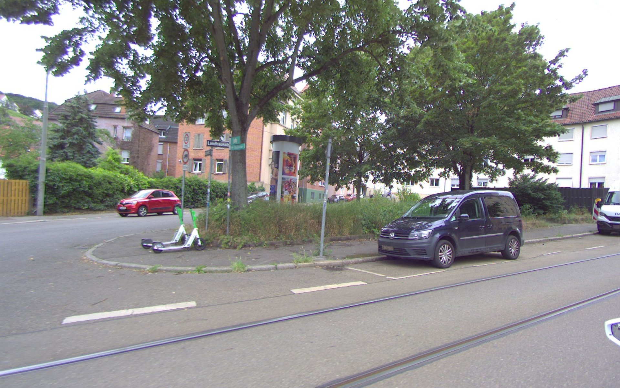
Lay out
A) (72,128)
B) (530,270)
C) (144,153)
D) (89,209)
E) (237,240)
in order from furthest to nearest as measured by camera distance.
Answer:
1. (144,153)
2. (72,128)
3. (89,209)
4. (237,240)
5. (530,270)

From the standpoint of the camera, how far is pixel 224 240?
878 cm

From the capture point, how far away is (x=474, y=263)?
24.0ft

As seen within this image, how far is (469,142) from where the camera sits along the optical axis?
15.2 m

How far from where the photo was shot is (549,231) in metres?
13.9

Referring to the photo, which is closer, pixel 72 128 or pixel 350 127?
pixel 350 127

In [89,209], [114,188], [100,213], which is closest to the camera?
[100,213]

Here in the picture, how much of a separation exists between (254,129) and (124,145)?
20578 mm

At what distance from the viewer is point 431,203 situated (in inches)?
365

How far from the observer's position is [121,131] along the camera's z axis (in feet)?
146

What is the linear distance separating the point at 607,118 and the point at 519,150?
1226 inches

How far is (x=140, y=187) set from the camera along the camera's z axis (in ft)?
74.4

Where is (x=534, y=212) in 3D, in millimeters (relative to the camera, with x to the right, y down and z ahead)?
(13734, 941, 19691)

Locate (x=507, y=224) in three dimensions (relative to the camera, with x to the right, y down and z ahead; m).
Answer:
(5.14, 0.72, 8.38)

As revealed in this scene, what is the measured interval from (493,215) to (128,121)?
1895 inches

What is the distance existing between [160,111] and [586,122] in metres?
44.9

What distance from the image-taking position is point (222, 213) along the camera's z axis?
969cm

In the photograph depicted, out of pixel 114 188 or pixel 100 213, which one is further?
pixel 114 188

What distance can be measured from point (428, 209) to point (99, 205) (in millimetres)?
19311

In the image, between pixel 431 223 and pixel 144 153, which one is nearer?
pixel 431 223

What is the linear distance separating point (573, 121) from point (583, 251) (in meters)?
38.3

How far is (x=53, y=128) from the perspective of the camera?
1315 inches

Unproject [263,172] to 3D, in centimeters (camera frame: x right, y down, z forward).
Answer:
(-561, -260, 3634)
